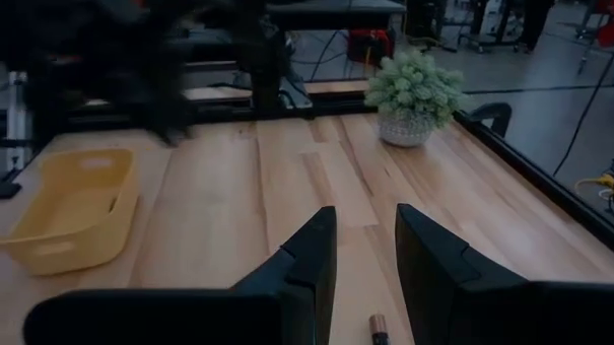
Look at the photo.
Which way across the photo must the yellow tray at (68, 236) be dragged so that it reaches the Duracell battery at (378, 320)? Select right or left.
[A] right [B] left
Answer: A
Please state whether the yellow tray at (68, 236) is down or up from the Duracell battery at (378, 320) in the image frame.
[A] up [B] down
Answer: A
